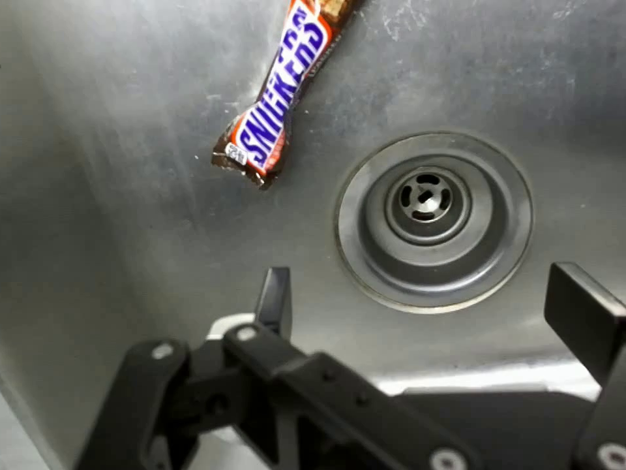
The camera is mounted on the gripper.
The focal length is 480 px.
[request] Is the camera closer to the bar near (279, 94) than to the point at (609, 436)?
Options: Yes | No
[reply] No
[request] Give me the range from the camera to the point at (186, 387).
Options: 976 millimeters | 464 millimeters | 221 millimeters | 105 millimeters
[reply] 105 millimeters
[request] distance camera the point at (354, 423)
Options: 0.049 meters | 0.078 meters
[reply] 0.078 meters
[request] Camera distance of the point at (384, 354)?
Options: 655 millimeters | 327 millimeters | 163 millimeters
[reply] 327 millimeters
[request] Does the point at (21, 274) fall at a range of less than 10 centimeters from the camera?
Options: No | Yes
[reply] No
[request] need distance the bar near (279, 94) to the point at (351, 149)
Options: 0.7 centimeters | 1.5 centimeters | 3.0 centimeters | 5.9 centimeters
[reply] 5.9 centimeters
